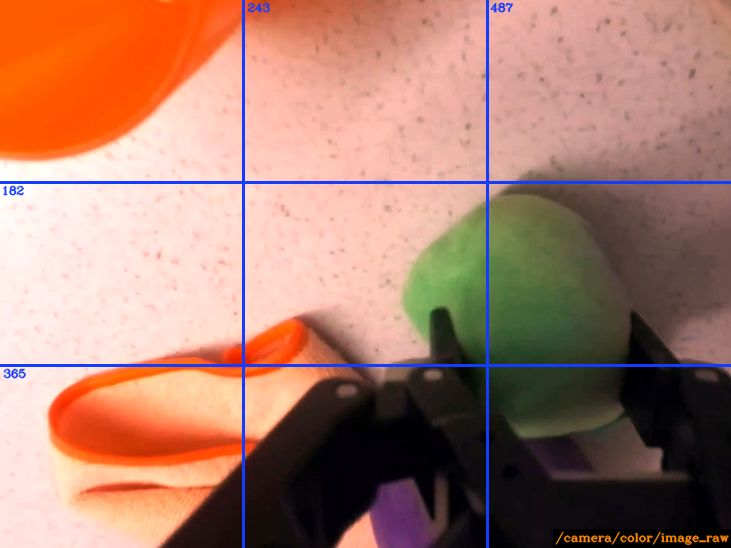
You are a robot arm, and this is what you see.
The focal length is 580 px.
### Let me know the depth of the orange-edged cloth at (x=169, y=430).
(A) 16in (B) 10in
B

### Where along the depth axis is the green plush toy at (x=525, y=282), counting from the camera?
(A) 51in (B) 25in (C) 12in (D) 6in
D

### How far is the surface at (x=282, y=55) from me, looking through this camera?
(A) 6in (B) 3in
A

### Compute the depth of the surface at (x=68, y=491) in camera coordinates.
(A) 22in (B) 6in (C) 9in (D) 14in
C

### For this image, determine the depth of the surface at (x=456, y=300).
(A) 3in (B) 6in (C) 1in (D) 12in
B

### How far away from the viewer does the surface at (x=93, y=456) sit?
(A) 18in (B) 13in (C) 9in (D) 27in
C

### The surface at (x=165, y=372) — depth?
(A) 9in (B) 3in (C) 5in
A

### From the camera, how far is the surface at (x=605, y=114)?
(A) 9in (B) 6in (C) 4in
B

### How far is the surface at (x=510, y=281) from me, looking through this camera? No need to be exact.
6in

